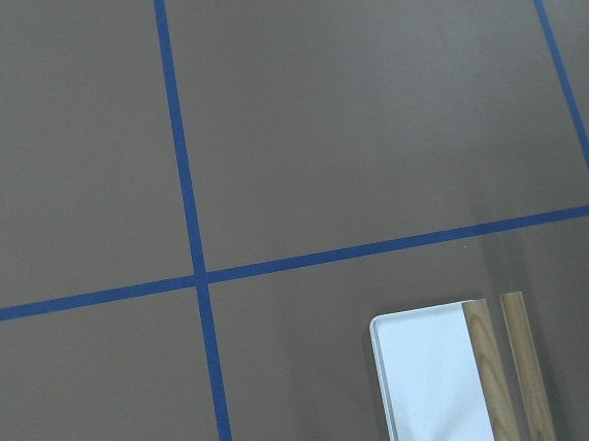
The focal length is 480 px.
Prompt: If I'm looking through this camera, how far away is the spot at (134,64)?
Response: Approx. 451 millimetres

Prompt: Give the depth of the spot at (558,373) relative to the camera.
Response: Approx. 432 millimetres

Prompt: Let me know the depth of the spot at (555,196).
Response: Approx. 474 millimetres

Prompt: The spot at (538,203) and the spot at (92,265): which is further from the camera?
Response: The spot at (538,203)

